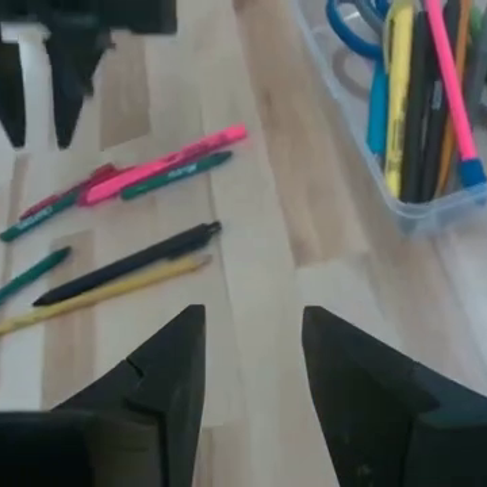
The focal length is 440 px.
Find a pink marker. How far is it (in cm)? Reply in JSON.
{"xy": [106, 190], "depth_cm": 33.5}
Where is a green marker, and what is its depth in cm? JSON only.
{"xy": [52, 261], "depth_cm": 32.5}
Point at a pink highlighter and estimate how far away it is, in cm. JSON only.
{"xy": [472, 175], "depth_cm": 23.1}
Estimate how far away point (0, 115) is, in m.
0.294
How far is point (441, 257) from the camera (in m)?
0.244
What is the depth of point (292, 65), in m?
0.340
